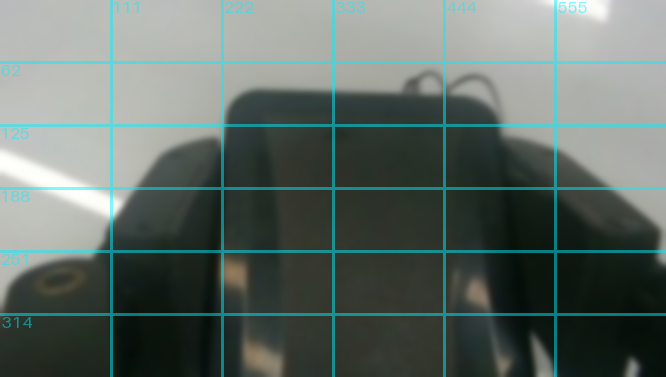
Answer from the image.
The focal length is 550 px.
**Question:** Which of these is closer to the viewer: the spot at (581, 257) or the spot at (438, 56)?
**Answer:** spot at (581, 257)

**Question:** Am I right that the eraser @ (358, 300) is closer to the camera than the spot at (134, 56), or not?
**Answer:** yes

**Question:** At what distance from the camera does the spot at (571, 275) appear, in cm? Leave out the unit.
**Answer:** 7.4

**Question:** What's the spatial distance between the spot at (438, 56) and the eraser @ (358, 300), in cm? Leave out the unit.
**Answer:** 9.2

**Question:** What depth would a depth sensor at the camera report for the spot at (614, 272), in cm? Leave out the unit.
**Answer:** 7.0

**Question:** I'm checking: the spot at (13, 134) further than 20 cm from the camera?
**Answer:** no

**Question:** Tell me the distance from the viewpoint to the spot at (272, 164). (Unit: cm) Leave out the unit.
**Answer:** 8.7

